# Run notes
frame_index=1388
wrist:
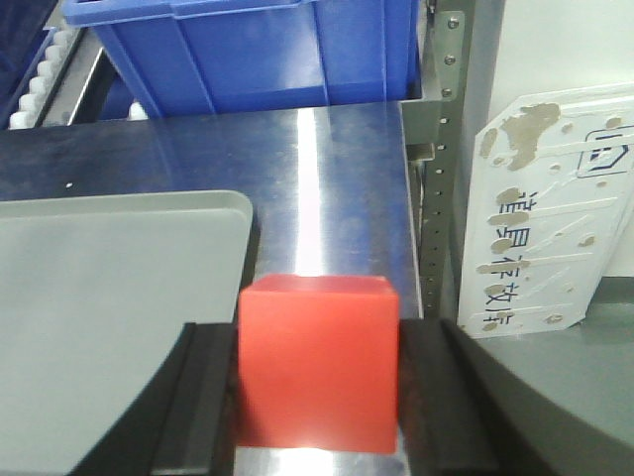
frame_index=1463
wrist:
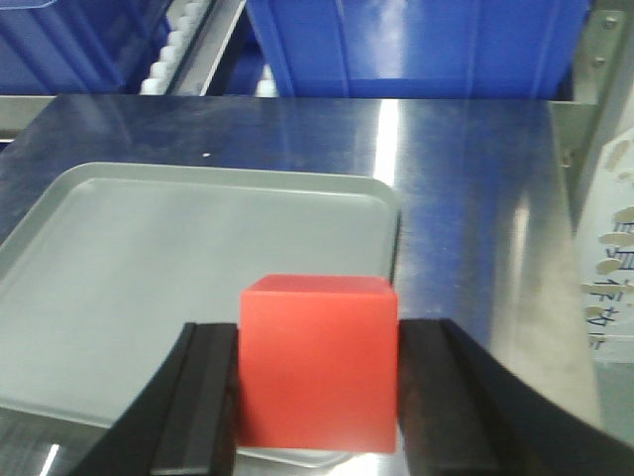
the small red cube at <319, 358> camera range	103mm.
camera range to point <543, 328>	338mm.
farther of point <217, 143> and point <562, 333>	Point <217, 143>.
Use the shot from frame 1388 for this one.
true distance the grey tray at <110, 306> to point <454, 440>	369mm.
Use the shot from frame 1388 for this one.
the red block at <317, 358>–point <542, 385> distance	1203mm.
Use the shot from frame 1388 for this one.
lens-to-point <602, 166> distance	852mm.
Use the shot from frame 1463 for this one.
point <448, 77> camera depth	521mm.
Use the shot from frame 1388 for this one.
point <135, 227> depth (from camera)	451mm.
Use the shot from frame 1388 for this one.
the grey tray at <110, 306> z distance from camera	398mm.
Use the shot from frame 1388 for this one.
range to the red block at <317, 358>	103mm.
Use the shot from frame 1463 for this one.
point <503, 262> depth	379mm.
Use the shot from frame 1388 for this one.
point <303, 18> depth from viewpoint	468mm.
